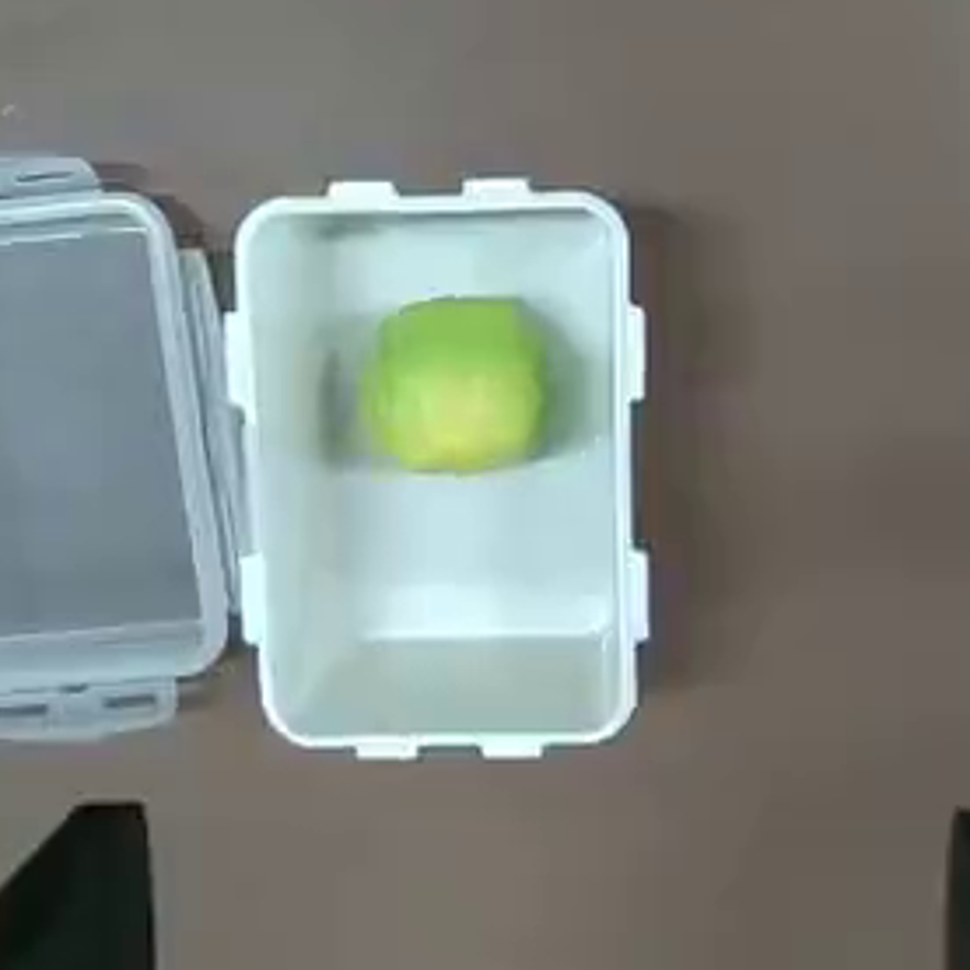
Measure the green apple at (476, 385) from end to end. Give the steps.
True size ≈ 7.4 cm
Edges: (365, 385), (544, 385)
Size in the image = 544 - 365 = 179 px
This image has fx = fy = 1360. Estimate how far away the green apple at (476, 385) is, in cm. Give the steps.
Distance = focal length · true size / size in the image = 1360 · 7.4 / 179 = 56.2 cm
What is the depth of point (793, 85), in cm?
60.5
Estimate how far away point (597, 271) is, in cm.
61.4
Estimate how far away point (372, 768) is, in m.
0.654
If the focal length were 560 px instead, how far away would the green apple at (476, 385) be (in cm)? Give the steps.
Distance = focal length · true size / size in the image = 560 · 7.4 / 179 = 23.2 cm
